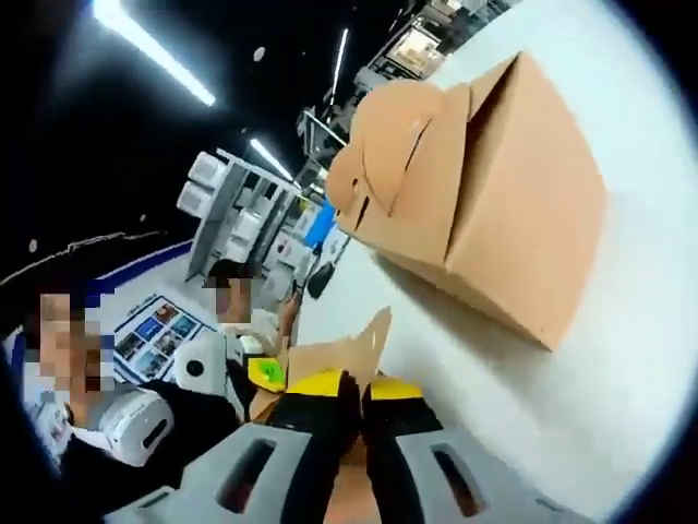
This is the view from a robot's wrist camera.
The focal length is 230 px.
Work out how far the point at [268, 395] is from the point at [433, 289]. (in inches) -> My estimate is 6.5 in.
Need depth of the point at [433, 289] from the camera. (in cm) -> 18.0 cm from the camera.
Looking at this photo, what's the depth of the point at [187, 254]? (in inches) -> The depth is 106.3 in.
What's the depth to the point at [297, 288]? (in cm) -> Estimated at 101.3 cm.
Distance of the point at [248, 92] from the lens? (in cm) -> About 239.4 cm from the camera.
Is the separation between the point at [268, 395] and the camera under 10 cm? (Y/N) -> N
